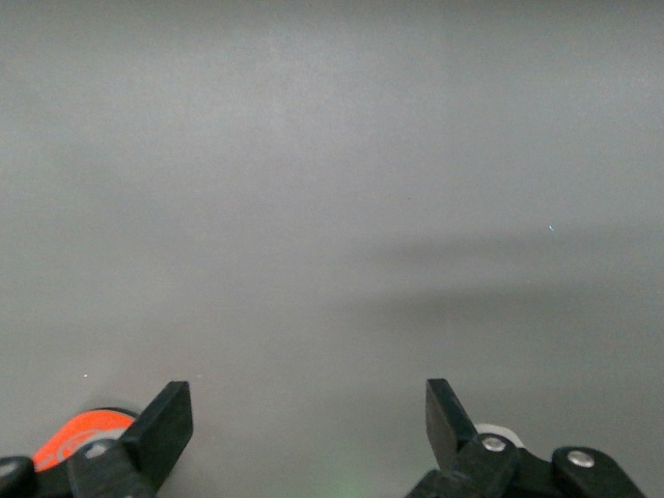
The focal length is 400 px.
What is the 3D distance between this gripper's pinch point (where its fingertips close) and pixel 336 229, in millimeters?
397

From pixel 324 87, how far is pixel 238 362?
16.16 inches

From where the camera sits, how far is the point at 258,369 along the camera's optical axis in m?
0.609

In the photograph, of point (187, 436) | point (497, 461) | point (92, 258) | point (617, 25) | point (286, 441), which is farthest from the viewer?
point (286, 441)

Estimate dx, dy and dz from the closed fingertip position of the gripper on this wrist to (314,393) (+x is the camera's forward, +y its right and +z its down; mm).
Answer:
(448, -21, 152)

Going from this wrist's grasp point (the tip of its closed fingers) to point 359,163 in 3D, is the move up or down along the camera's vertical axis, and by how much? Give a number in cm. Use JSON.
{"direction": "up", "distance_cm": 18.0}

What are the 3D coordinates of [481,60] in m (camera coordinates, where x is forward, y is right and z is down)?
(0.487, 0.179, -0.236)

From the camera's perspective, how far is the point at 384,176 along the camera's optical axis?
0.528m

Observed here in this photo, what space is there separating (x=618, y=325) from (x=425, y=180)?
341mm

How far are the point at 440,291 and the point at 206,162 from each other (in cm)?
36.4

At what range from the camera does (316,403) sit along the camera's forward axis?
0.616 m

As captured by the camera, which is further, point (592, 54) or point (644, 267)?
point (644, 267)

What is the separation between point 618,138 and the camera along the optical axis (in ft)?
1.636

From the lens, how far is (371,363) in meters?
0.594

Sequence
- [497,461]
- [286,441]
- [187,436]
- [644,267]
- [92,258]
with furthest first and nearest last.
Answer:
[286,441], [92,258], [644,267], [187,436], [497,461]

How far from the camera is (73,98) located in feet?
1.735

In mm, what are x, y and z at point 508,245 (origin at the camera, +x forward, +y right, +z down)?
(539, 234, -11)

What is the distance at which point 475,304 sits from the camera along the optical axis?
1.844 ft

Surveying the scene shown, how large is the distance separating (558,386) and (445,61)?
0.480 m

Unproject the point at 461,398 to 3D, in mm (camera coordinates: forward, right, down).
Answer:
(598, 188, 217)

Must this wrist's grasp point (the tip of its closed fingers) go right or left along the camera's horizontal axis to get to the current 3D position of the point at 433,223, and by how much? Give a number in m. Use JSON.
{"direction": "right", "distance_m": 0.141}

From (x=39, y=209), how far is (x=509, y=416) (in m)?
0.751

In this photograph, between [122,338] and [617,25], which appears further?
[122,338]

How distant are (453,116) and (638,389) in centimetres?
47.5

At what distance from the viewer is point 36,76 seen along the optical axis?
1.723ft

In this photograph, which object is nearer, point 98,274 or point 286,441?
point 98,274

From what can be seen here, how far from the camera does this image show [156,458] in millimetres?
123
